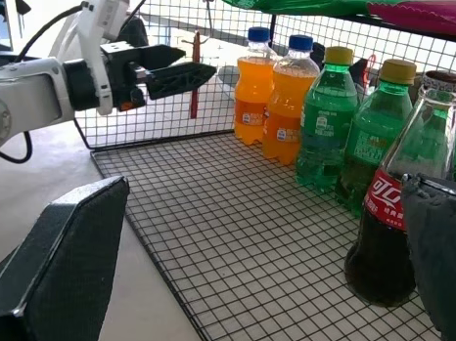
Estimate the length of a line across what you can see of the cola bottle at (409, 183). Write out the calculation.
Actual span ≈ 18.3 cm
Edge pixels: (369, 301), (448, 72)
Apparent span = √((448 − 369)² + (301 − 72)²) = 242 px
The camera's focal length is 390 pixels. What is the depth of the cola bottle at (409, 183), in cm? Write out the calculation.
Distance from the camera = focal length × actual span ÷ apparent span = 390 × 18.3 ÷ 242 = 29.5 cm
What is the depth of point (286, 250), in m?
0.36
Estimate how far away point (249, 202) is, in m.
0.42
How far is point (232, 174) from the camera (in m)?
0.48
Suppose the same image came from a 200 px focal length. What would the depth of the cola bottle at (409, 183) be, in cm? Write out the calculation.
Distance from the camera = focal length × actual span ÷ apparent span = 200 × 18.3 ÷ 242 = 15.1 cm
